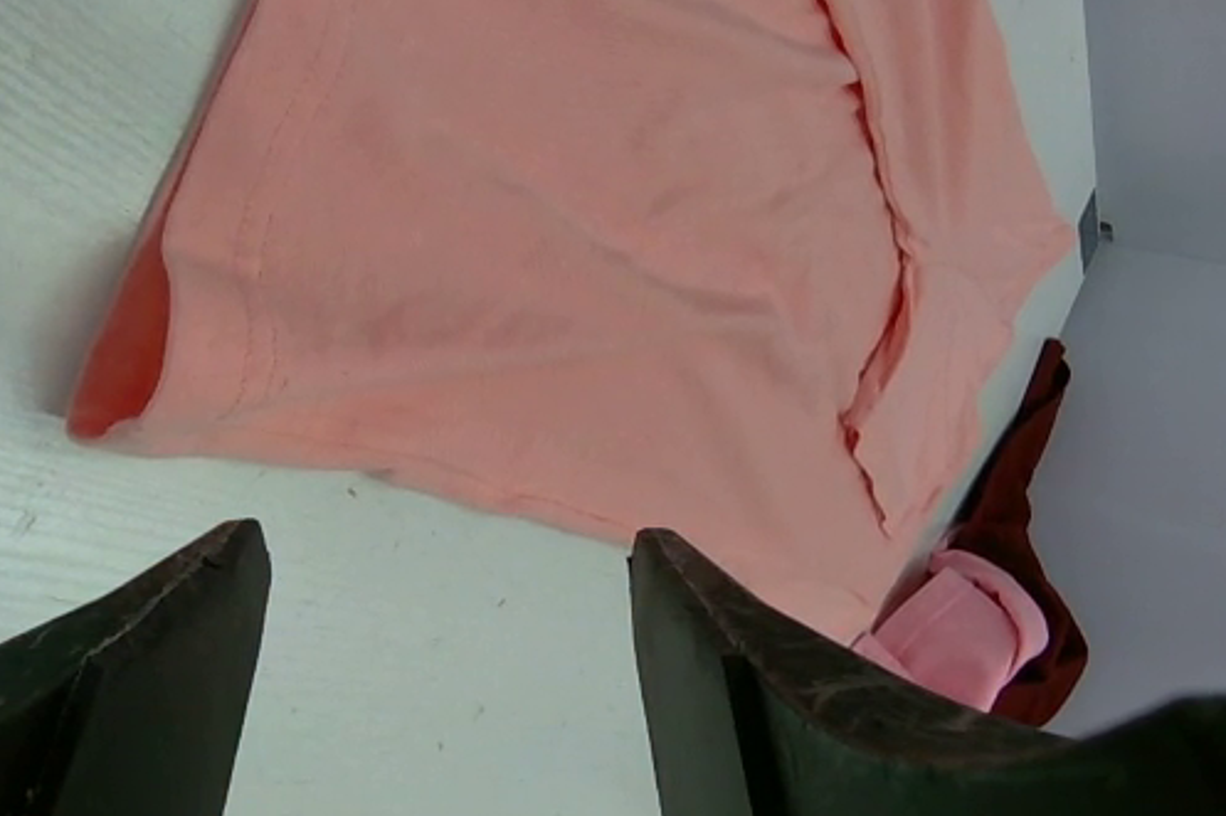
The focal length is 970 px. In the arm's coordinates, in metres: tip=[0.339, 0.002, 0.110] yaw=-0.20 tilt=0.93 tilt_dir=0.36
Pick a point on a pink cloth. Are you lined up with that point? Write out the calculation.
Pink cloth: pixel (605, 205)
Where the gripper would land if lowered vertically: (189, 421)
Offset right in the image ≈ 0.161 m
Offset up in the image ≈ 0.014 m
Image right, in the arm's axes = (cos(yaw), sin(yaw)) = (cos(-0.20), sin(-0.20)) = (0.980, -0.199)
Image up, in the arm's axes = (-sin(yaw), cos(yaw)) = (0.199, 0.980)
Move = offset right × image right + offset up × image up = 0.161 × (0.980, -0.199) + 0.014 × (0.199, 0.980) = (0.161, -0.018) m
Target = tip + move = (0.339, 0.002) + (0.161, -0.018) = (0.500, -0.016) m
Distance to move = √(0.161² + (-0.018)²) = 0.162 m
Lined up (within 0.02 m)? 0.162 ≥ 0.02, so no
